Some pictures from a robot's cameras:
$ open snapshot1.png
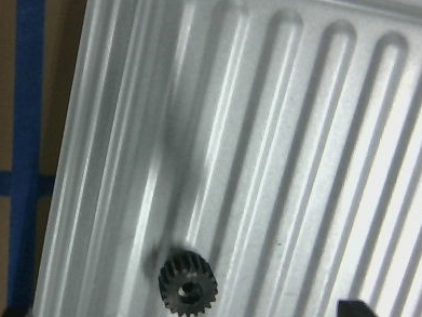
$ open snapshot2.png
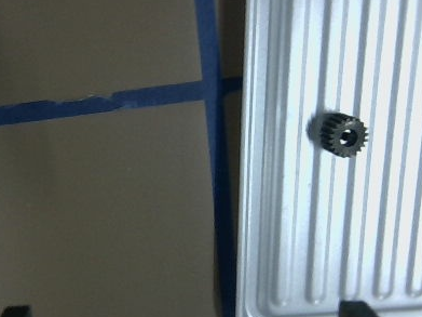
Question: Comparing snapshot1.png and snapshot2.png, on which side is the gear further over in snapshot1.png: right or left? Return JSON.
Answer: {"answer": "left"}

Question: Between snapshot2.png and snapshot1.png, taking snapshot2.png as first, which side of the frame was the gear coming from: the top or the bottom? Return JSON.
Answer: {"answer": "the top"}

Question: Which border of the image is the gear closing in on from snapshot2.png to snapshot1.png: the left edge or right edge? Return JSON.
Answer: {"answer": "left edge"}

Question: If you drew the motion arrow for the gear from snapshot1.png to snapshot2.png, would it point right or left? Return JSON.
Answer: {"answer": "right"}

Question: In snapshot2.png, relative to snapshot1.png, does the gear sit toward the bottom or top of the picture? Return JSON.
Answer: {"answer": "top"}

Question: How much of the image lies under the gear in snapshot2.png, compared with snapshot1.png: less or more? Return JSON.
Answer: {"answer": "more"}

